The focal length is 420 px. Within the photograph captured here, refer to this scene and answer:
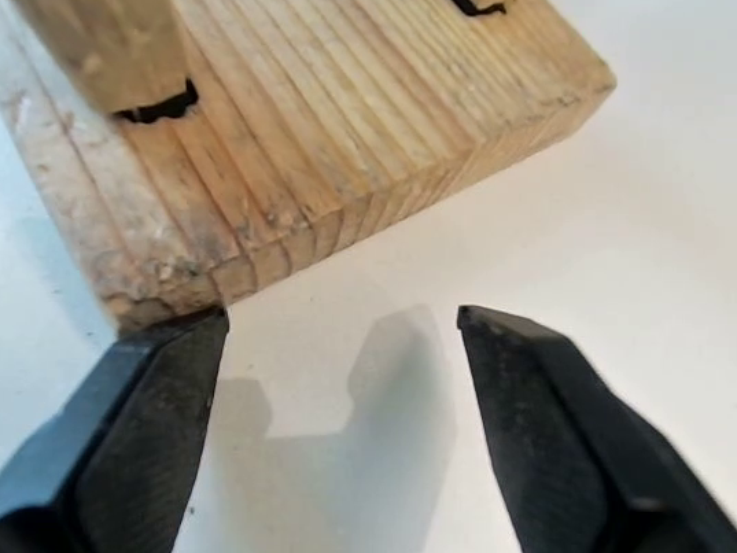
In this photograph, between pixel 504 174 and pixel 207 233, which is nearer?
pixel 207 233

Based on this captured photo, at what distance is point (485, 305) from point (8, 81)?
0.13m

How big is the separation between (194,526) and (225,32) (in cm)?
12.0

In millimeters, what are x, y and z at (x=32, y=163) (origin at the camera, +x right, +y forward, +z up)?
(-68, 83, 23)

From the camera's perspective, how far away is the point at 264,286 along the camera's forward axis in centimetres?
10.8

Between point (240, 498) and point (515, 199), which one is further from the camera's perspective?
point (515, 199)

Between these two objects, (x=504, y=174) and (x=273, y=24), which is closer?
(x=273, y=24)

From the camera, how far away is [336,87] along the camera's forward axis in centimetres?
11.0

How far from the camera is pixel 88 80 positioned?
7.9 centimetres

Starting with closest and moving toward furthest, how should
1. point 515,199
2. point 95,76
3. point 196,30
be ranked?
point 95,76
point 196,30
point 515,199

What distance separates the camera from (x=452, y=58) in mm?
126

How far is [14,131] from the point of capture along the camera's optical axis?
0.09m

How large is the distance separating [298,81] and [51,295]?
0.267ft

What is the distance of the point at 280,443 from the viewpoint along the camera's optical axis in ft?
0.33

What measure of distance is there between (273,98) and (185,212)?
3.8 cm

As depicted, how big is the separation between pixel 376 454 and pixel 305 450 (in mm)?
18

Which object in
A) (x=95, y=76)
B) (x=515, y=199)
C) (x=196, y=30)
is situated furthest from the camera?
(x=515, y=199)

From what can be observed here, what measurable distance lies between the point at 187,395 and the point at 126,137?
0.186 ft

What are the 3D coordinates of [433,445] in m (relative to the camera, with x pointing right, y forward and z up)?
(0.017, 0.108, -0.044)

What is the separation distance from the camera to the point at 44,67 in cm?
9.2

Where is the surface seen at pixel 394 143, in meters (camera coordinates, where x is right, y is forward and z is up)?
(0.007, 0.108, 0.034)

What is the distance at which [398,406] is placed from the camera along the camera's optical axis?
11.0 centimetres

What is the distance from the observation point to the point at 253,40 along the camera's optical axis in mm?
110
